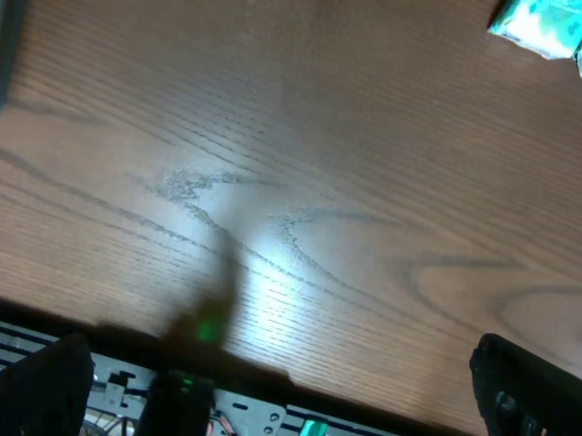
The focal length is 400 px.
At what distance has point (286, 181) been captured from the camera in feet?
1.051

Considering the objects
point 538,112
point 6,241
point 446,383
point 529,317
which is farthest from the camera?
point 446,383

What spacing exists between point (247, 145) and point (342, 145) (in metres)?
0.074

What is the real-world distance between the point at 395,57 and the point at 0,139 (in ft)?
1.035

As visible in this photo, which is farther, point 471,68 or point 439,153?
point 439,153

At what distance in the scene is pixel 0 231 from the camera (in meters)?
0.341

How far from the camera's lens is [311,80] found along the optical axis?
0.290 metres

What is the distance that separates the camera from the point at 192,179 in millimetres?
321

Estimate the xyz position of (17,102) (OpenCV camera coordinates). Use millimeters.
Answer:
(-213, -90, 297)

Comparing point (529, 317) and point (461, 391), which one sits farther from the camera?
point (461, 391)

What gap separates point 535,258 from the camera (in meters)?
0.345

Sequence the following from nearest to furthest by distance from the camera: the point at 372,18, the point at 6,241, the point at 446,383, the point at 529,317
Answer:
the point at 372,18
the point at 6,241
the point at 529,317
the point at 446,383

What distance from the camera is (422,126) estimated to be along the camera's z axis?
0.993 ft

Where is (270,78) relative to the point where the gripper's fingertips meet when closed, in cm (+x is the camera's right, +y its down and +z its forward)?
(-1.1, -13.7, 19.4)

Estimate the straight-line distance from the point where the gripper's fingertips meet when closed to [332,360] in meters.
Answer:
0.319

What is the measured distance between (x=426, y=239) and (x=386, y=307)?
75 mm

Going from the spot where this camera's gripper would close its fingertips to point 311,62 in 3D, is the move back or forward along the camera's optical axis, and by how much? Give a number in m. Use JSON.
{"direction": "forward", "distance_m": 0.190}

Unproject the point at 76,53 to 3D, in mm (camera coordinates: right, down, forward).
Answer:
(-158, -121, 283)

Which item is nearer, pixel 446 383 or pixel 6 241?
pixel 6 241

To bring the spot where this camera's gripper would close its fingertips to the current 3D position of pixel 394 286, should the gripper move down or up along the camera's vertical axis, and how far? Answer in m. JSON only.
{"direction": "down", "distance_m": 0.028}

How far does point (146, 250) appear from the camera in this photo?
346mm

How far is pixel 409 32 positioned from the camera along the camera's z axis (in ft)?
0.910

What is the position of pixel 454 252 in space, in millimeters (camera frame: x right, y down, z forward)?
(141, 30, 344)

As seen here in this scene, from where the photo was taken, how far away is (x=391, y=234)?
0.338 metres

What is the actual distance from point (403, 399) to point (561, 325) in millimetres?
167

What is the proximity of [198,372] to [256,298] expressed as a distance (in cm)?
10.8

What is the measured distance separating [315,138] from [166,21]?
136 millimetres
